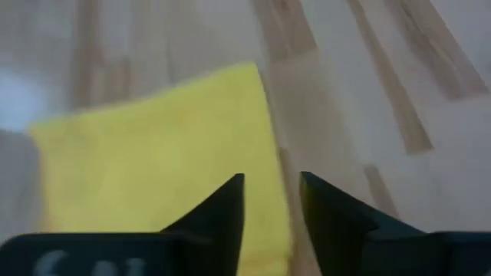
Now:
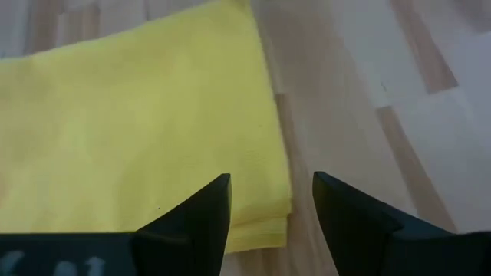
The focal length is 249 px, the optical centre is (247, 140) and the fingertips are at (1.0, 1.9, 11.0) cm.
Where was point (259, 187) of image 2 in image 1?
[264, 235]
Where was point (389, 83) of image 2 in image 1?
[375, 145]
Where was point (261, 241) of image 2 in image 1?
out of view
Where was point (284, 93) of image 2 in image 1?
[286, 148]
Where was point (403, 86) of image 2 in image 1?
[386, 147]
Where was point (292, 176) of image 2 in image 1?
[292, 224]
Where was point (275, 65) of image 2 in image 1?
[281, 127]
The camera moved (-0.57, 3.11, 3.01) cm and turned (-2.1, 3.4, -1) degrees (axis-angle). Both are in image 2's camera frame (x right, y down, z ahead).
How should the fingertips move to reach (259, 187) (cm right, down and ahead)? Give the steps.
In image 1: (264, 235)
Lens distortion: small
Without the rotation = (264, 235) rotated by (2.1, -3.4, 1) degrees = (248, 225)
Parallax in y = 225 - 187 = 38 px
Pixels from centre = 225 - 140 = 85 px
Depth = (focal length × move down - pixels from centre × move ahead) / parallax = (249 × 3.11 - 85 × 3.01) / 38 = (774.39 - 255.85) / 38 = 518.54 / 38 = 13.6 cm
Right of the camera = (x - centre x) × depth / focal length = (259 - 247) × 13.6 / 249 = 0.7 cm
Down from the camera = (y - centre y) × depth / focal length = (187 - 140) × 13.6 / 249 = 2.6 cm
From the fingertips = (right, down, depth) - fingertips = (0.7, 2.6, 13.6) - (1.0, 1.9, 11.0) = (-0.3, 0.7, 2.6) cm
Between the fingers? no
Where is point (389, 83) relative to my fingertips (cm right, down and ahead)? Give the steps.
In image 1: (375, 145)
Lens distortion: small
Without the rotation = (375, 145) rotated by (2.1, -3.4, 1) degrees = (357, 138)
Parallax in y = 138 - 83 = 55 px
Pixels from centre = 138 - 140 = -2 px
Depth = (focal length × move down - pixels from centre × move ahead) / parallax = (249 × 3.11 - (-2) × 3.01) / 55 = (774.39 - (-6.02)) / 55 = 780.41 / 55 = 14.2 cm
Right of the camera = (x - centre x) × depth / focal length = (389 - 247) × 14.2 / 249 = 8.1 cm
Down from the camera = (y - centre y) × depth / focal length = (83 - 140) × 14.2 / 249 = -3.3 cm
From the fingertips = (right, down, depth) - fingertips = (8.1, -3.3, 14.2) - (1.0, 1.9, 11.0) = (7.1, -5.2, 3.2) cm
Between the fingers? no
